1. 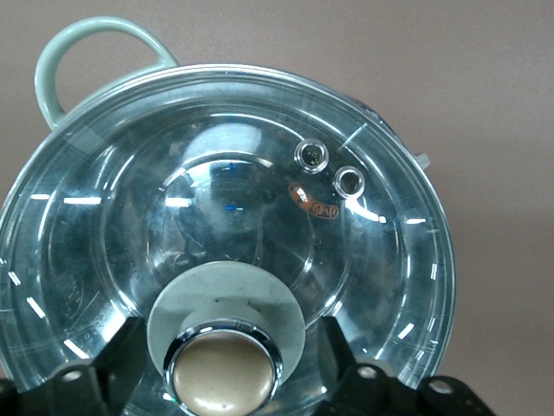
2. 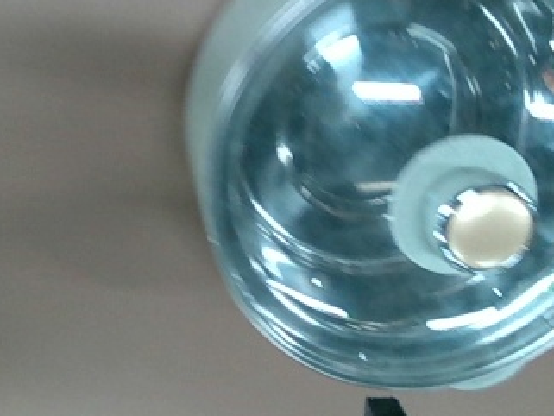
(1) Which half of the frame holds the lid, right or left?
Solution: Right.
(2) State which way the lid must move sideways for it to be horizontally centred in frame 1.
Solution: Right.
